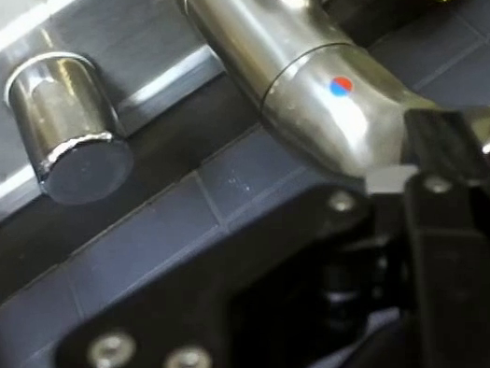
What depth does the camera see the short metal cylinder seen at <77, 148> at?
295 mm

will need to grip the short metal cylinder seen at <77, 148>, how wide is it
41 mm

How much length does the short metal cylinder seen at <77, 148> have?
78 mm

